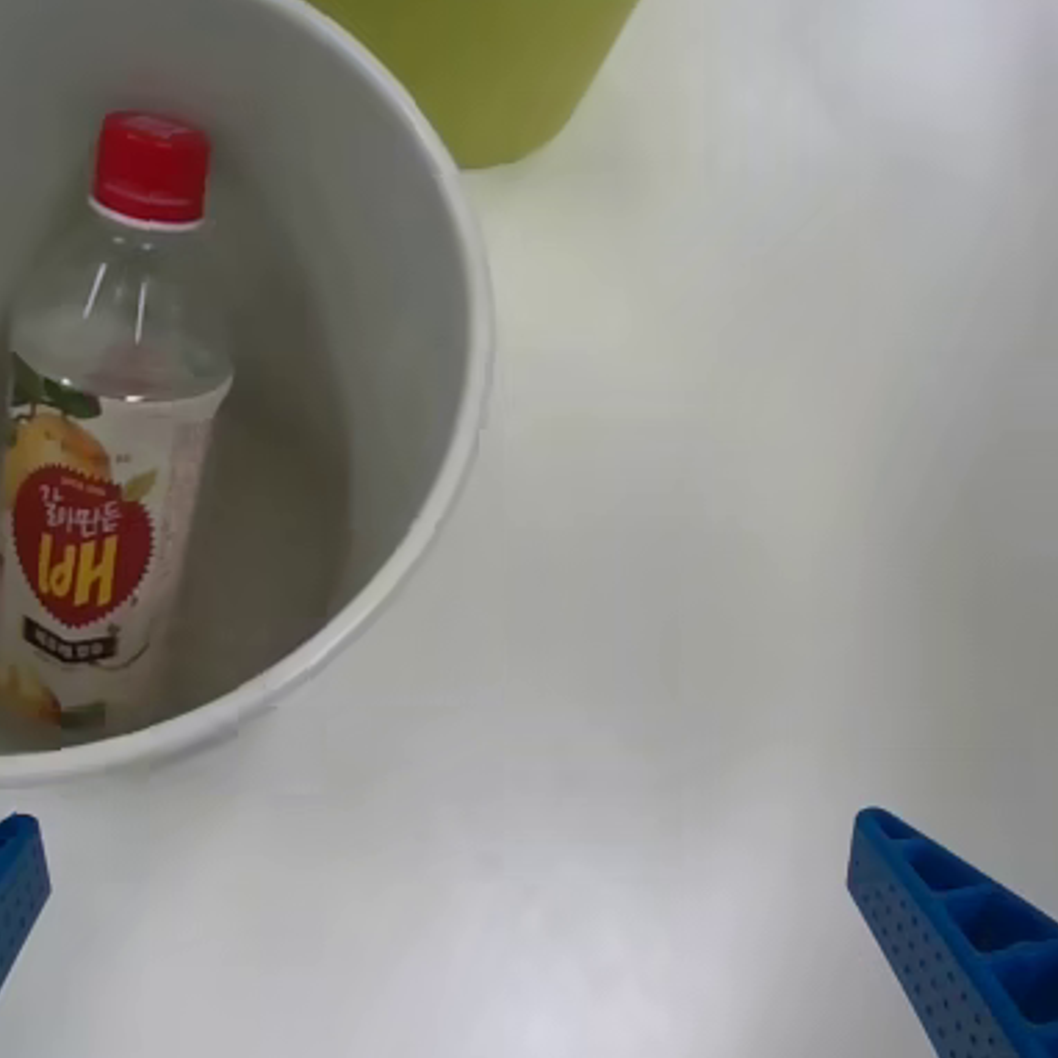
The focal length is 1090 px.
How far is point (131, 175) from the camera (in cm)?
31.2
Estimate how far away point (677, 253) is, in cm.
54.1
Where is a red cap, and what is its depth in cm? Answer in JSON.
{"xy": [139, 170], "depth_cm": 31.1}
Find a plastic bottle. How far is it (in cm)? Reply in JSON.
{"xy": [120, 366], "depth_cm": 32.2}
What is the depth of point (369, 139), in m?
0.281
